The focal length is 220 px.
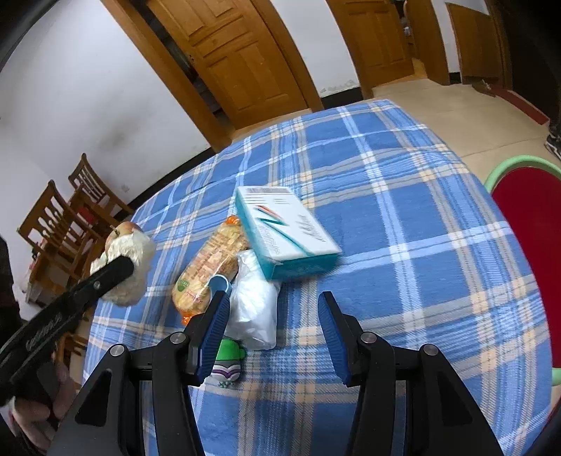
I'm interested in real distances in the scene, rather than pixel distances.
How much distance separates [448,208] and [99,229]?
1.883 m

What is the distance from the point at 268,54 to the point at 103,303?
187.8cm

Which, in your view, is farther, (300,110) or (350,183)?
(300,110)

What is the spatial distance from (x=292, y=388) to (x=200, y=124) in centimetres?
186.0

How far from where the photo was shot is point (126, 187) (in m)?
1.869

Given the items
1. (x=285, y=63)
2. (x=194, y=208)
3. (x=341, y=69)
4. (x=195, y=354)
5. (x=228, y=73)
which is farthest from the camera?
(x=228, y=73)

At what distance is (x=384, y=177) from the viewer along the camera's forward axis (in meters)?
0.169

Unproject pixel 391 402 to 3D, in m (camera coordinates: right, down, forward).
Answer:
(0.034, 0.047, 0.043)

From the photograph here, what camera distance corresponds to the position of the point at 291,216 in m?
0.156

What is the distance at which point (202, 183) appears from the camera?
309mm

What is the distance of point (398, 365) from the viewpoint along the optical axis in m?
0.063

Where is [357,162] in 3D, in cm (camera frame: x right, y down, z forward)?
(8.0, -7.6, 19.2)

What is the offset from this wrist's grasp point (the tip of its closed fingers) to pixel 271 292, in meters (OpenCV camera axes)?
(-0.003, -0.004, 0.003)

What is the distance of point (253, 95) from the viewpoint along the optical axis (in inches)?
63.91

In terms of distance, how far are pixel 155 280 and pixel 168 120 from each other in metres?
1.737

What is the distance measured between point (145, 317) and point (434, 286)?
0.883 ft

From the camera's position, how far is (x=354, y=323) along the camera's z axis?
8.6 centimetres

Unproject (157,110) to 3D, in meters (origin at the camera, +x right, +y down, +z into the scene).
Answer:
(-0.951, -1.042, 1.329)

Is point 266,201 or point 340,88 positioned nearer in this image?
point 266,201

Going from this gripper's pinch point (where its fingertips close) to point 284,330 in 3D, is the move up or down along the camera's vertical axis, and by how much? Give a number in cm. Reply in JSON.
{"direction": "down", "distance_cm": 2.3}

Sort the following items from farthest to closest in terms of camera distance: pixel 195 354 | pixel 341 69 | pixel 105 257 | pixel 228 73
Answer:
pixel 228 73
pixel 341 69
pixel 105 257
pixel 195 354

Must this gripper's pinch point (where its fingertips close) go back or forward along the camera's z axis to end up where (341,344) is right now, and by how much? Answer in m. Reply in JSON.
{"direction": "back", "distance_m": 0.055}

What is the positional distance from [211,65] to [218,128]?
63.9cm

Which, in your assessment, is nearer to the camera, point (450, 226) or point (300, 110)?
point (450, 226)

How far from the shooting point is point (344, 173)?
7.54 inches

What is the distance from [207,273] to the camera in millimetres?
165

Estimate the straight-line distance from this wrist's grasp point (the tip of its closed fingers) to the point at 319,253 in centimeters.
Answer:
3.8
